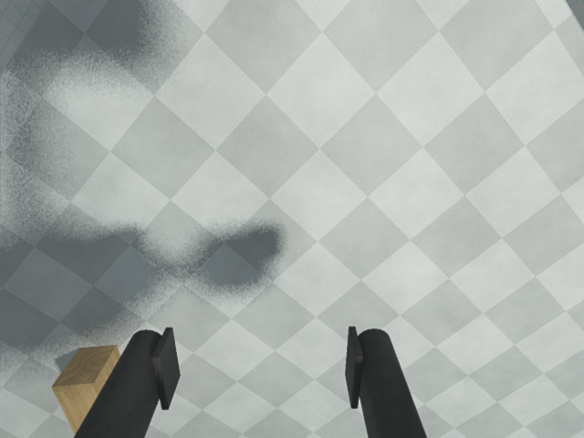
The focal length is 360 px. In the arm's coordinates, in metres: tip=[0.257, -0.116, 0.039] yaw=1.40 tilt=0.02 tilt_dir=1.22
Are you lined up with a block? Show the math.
Block: pixel (84, 380)
Where the gripper would land: (271, 218)
Offset right in the image ≈ -0.132 m
Offset up in the image ≈ -0.108 m
Image right, in the arm's axes = (cos(yaw), sin(yaw)) = (cos(1.40), sin(1.40)) = (0.170, 0.985)
Image up, in the arm's axes = (-sin(yaw), cos(yaw)) = (-0.985, 0.170)
Move = offset right · image right + offset up · image up = -0.132 · (0.170, 0.985) + (-0.108) · (-0.985, 0.170) = (0.084, -0.148) m
New position = tip + move = (0.257, -0.116) + (0.084, -0.148) = (0.341, -0.264) m
Length of the move = √(0.084² + (-0.148)²) = 0.170 m
Lined up (within 0.02 m)? 0.170 ≥ 0.02, so no
